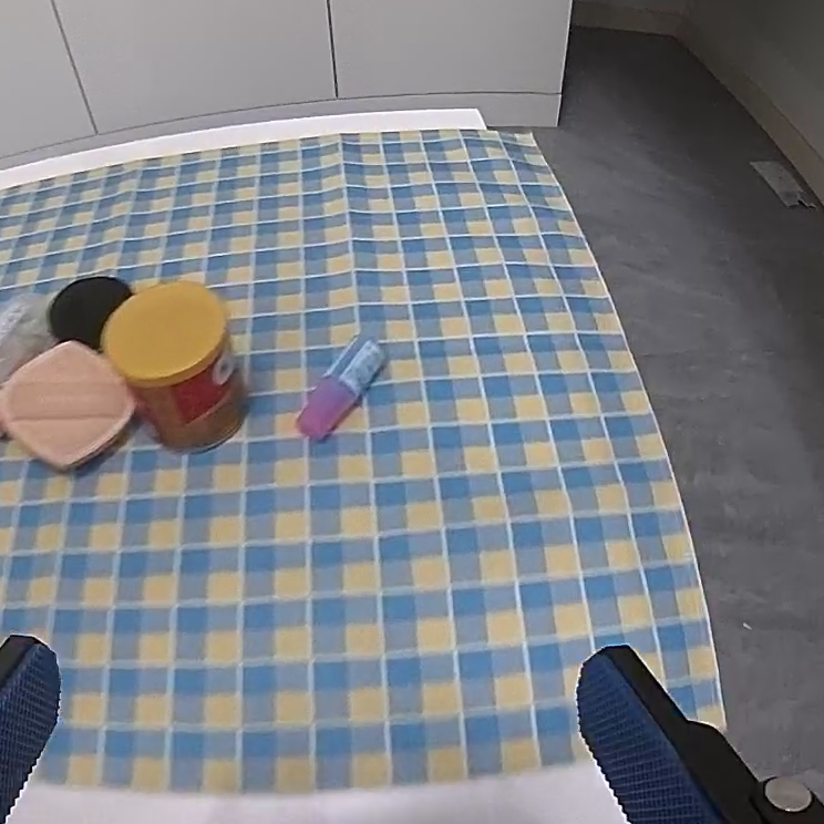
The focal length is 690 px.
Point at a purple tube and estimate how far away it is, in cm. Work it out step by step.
Position in the image: (341, 385)
Opposite edges: (302, 435), (380, 344)
Size in pixels = √((380 − 302)² + (435 − 344)²) = 120 px
Real size ≈ 5.8 cm
Depth = focal length × real size / size in pixels = 690 × 5.8 / 120 = 33.4 cm
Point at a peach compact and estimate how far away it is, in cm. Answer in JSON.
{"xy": [69, 405], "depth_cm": 32.3}
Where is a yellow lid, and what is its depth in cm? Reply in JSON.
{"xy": [179, 367], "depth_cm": 27.9}
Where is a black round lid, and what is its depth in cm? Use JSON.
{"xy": [89, 308], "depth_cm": 37.0}
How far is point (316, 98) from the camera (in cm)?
115.3
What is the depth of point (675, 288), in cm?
95.8
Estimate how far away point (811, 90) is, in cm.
100.3
